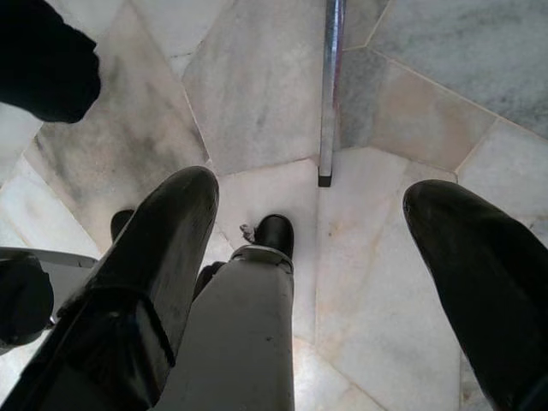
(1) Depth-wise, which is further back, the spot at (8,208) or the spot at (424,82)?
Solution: The spot at (8,208)
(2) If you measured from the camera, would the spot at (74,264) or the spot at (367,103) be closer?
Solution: The spot at (74,264)
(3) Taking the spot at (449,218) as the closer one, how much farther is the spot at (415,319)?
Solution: 53.9 cm
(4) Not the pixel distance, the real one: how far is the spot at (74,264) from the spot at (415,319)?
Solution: 55.4 cm
